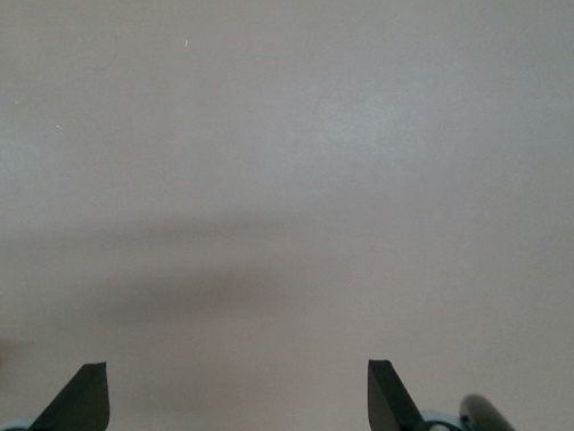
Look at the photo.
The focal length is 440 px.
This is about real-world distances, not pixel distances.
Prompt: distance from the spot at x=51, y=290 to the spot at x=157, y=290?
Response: 5.9in

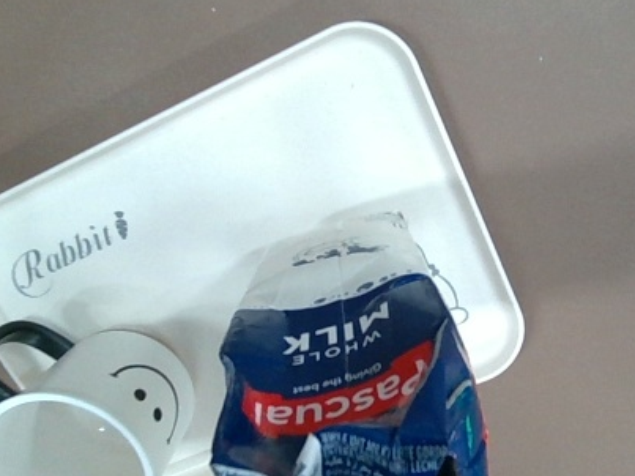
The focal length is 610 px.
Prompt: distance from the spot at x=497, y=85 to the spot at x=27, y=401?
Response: 11.2in

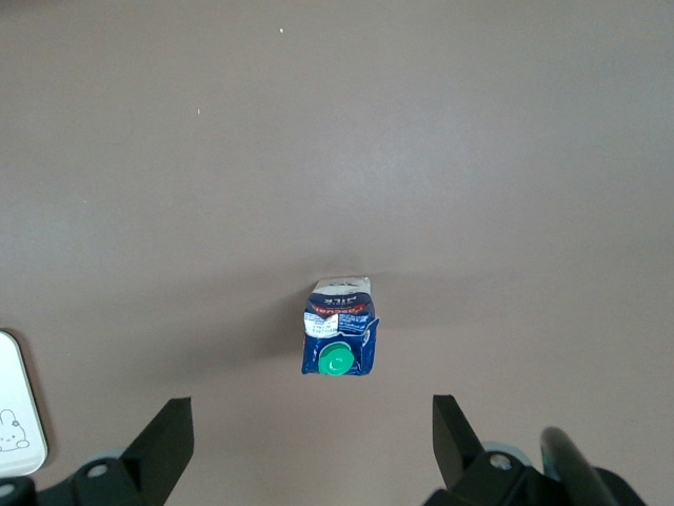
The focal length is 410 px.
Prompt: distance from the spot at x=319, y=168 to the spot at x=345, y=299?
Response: 8.2in

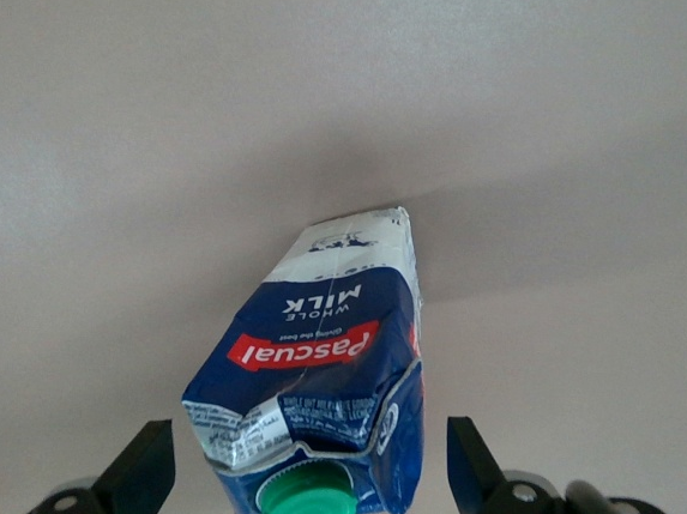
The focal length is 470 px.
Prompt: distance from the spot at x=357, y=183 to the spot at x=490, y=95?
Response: 4.0in

